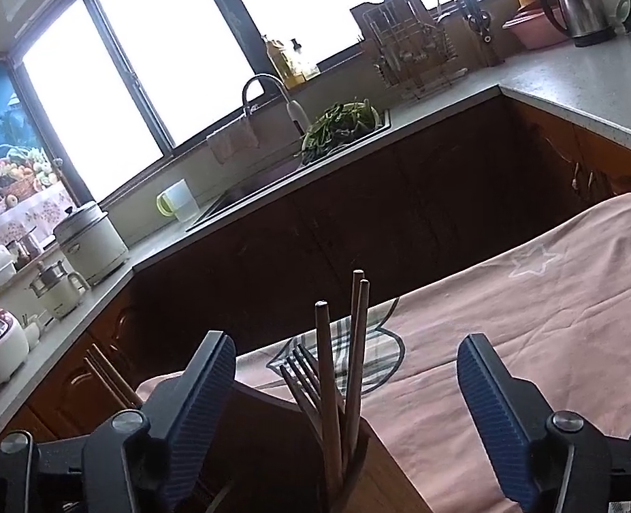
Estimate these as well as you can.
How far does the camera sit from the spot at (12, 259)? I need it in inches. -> 61.3 in.
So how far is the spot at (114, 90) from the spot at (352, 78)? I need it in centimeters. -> About 132.7 cm, straight-line.
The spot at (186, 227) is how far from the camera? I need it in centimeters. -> About 157.4 cm from the camera.
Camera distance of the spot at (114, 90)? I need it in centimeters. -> About 197.8 cm from the camera.
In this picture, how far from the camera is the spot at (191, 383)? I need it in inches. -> 3.7 in, roughly.
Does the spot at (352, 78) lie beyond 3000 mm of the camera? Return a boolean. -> False
